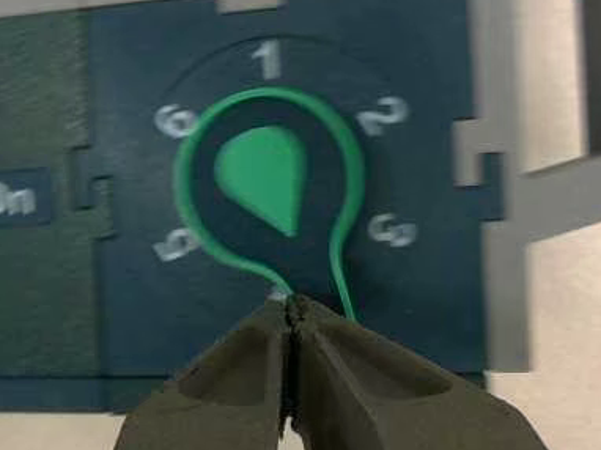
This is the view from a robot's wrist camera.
1. Does the rotary knob surpass 0.81 cm in width?
yep
2. Camera distance of the rotary knob (cm)? Number only.
14.7
